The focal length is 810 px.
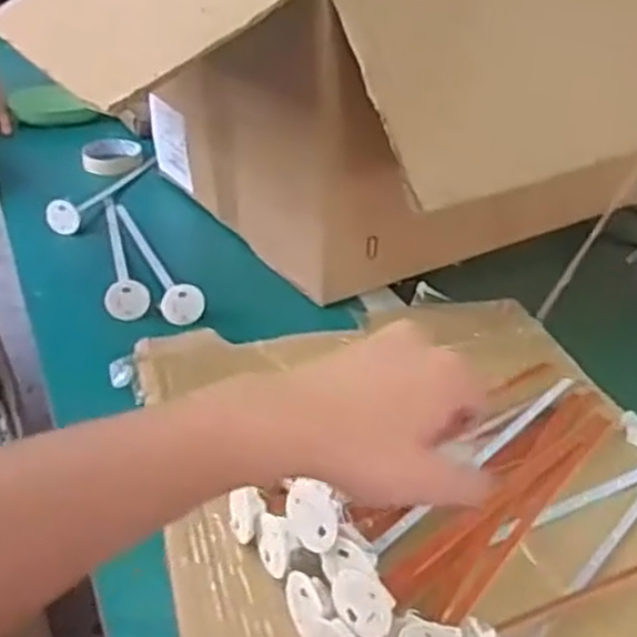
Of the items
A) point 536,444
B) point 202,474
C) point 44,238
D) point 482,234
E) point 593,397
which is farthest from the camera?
point 44,238

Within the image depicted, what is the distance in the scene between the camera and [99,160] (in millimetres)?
1129

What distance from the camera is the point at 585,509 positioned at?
0.558 metres

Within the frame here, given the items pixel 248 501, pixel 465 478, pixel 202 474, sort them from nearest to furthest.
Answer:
pixel 202 474
pixel 465 478
pixel 248 501

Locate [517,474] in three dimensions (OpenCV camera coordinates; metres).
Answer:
(0.138, 0.108, 0.562)

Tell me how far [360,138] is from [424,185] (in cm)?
12.3

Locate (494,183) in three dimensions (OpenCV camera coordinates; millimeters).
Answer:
(144, -110, 658)

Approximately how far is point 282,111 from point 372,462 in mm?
453

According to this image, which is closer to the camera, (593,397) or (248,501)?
(248,501)

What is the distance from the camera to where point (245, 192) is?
862mm

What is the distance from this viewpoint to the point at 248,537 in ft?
1.724

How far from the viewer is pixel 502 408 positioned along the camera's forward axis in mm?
621

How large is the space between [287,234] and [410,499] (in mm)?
474

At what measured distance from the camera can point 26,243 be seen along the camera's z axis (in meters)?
0.932

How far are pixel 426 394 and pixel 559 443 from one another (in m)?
0.259

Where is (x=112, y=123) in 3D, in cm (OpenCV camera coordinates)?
(-33.1, -31.4, 130.3)

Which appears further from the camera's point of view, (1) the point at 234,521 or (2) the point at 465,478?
(1) the point at 234,521

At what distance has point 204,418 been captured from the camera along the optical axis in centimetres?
34.5

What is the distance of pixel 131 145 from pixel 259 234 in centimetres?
38.9

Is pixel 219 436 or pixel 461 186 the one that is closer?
pixel 219 436

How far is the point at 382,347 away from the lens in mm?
379

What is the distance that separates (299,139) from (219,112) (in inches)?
6.61

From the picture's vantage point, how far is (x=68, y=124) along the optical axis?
128.6 centimetres
